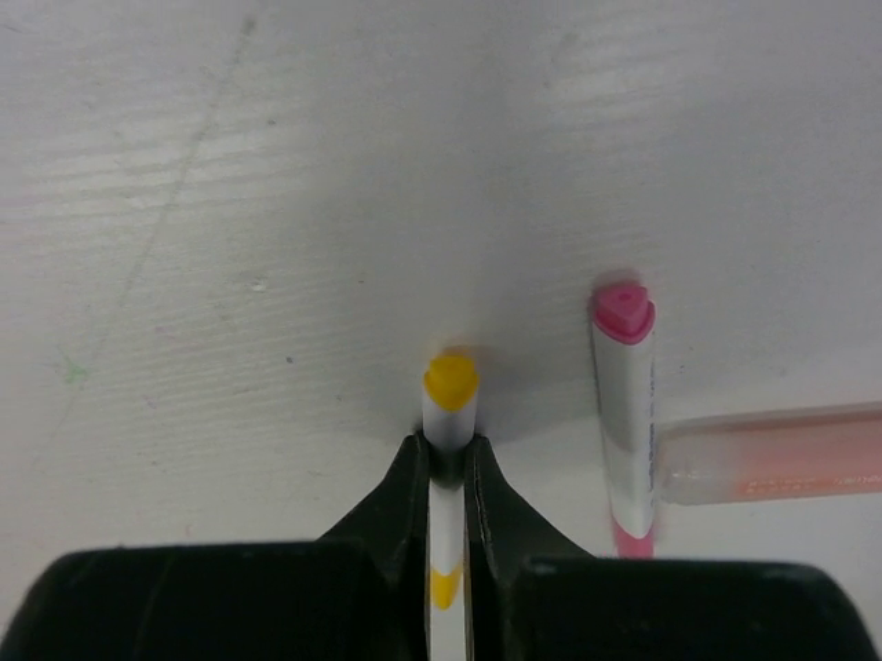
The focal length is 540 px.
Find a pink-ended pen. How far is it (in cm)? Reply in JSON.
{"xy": [624, 412], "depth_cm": 13.1}
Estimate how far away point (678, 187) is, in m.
0.10
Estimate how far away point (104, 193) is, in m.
0.10
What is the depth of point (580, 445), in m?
0.15
